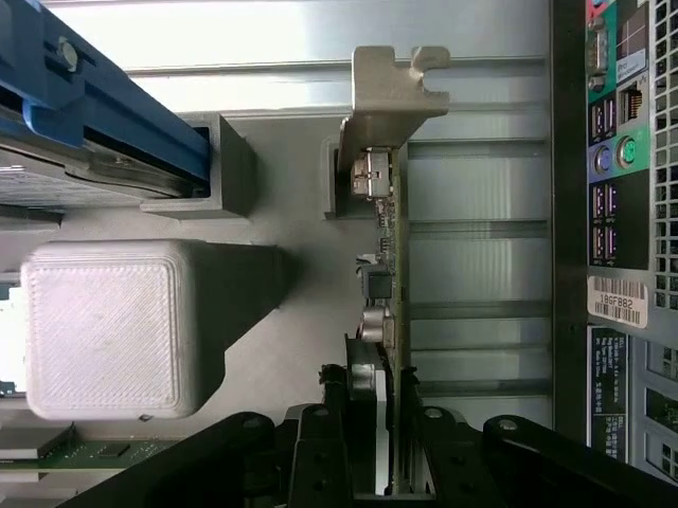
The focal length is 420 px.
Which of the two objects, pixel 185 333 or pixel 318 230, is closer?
pixel 185 333

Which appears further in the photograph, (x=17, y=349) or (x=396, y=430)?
(x=17, y=349)

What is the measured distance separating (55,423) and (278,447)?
0.17m

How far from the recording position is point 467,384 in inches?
8.29

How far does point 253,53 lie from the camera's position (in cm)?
20.7

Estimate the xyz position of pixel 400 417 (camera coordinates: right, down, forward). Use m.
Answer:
(0.019, 0.047, 0.122)

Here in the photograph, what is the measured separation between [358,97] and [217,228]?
0.12m

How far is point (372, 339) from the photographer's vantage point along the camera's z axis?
0.477ft

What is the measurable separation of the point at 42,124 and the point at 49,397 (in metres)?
0.05

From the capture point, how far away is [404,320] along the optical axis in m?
0.20

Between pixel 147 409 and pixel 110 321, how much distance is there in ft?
0.05

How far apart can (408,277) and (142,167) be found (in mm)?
130

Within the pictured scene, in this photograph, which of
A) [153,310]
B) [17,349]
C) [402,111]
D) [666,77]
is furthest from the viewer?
[17,349]

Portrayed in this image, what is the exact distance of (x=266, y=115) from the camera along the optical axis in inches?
8.22

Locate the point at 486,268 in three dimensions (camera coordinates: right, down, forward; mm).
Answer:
(74, 5, 208)

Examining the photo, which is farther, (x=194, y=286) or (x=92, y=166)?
(x=92, y=166)

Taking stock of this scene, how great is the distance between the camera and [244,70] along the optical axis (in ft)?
0.68

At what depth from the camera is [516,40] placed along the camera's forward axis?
0.20 m

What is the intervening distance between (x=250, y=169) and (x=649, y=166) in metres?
0.16

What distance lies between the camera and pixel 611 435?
0.19m

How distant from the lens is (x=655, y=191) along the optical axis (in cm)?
14.7

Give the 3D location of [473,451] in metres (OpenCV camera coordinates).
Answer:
(0.028, 0.040, 0.086)

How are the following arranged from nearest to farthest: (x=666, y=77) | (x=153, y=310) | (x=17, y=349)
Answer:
(x=153, y=310) → (x=666, y=77) → (x=17, y=349)
